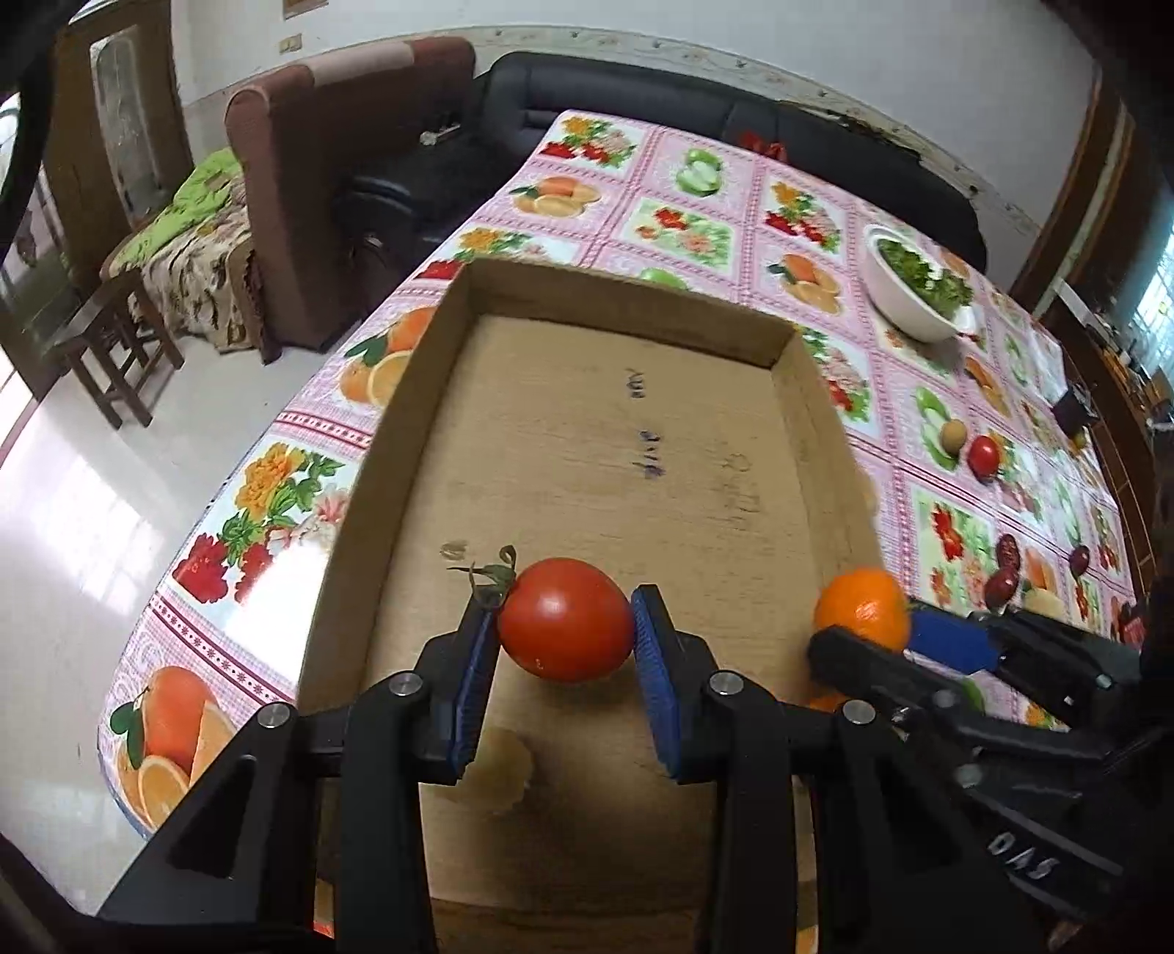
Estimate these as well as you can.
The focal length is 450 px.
Is the tomato seen at <567, 619> more than 1 centimeter wide from edge to edge? True or false?
Answer:
true
Would carrying the pale fruit seen at <507, 764> to the box seen at <608, 456> move it farther from the camera or closer to the camera?
Answer:
farther
To get the tomato seen at <567, 619> to the box seen at <608, 456>, which way does it have to go in the frame: down or up?
Answer:
up
If the tomato seen at <567, 619> stays put, does the box seen at <608, 456> need a nudge closer to the camera or farther from the camera to meet it?
Answer:
closer
To put the box seen at <608, 456> at the pale fruit seen at <507, 764>, which way in the frame must it move? Answer with up or down.
Answer:
down
